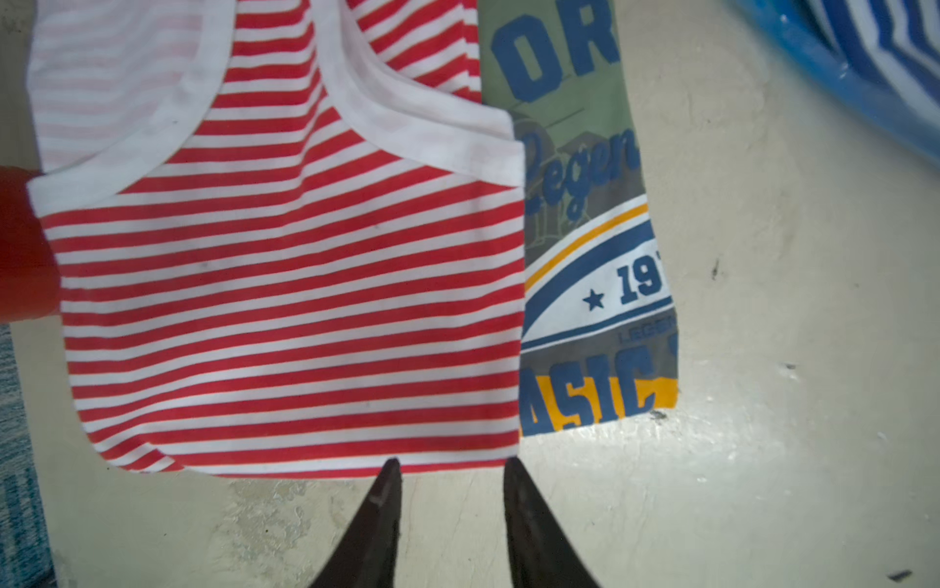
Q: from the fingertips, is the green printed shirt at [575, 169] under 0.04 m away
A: No.
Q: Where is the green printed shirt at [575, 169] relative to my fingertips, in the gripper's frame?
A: Right: 0.045 m / up: 0.069 m / forward: 0.066 m.
